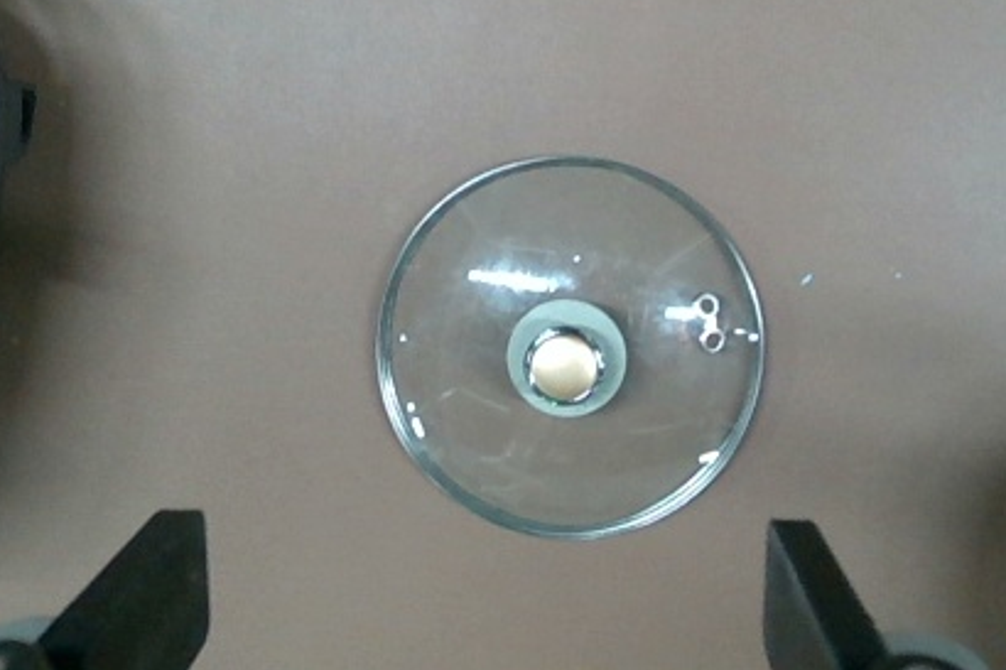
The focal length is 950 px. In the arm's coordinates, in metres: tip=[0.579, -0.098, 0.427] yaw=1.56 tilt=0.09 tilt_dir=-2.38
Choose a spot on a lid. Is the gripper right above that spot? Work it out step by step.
Lid: at (570, 337)
Going straight down, the gripper lands at: (576, 295)
Offset right in the image ≈ -0.002 m
Offset up in the image ≈ -0.018 m
Image right, in the arm's axes = (cos(yaw), sin(yaw)) = (cos(1.56), sin(1.56)) = (0.011, 1.000)
Image up, in the arm's axes = (-sin(yaw), cos(yaw)) = (-1.000, 0.011)
Move = offset right · image right + offset up · image up = -0.002 · (0.011, 1.000) + (-0.018) · (-1.000, 0.011) = (0.018, -0.002) m
Target = tip + move = (0.579, -0.098) + (0.018, -0.002) = (0.597, -0.100) m
Distance to move = √(0.018² + (-0.002)²) = 0.018 m
Lined up (within 0.02 m)? 0.018 < 0.02, so yes
